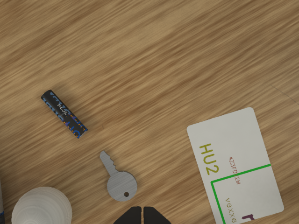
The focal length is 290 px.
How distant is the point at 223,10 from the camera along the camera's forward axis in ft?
0.740

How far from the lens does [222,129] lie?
22.8 centimetres

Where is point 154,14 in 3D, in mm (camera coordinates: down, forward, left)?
(-76, 226, -4)

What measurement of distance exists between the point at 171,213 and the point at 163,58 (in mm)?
124

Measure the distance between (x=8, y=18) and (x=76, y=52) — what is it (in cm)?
6.2

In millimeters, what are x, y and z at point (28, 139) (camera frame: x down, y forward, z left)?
(23, 231, 99)

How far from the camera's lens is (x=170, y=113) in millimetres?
229

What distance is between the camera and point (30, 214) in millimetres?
192

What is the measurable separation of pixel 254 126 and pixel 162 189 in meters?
0.089

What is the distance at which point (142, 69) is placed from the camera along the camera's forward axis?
0.228 m

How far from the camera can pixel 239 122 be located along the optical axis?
0.746ft

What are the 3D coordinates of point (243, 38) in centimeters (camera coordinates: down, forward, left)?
(-5.7, 22.6, -7.3)

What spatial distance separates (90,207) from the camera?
0.232 meters

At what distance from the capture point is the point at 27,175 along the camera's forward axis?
23.2 cm

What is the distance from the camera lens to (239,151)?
22.8 cm
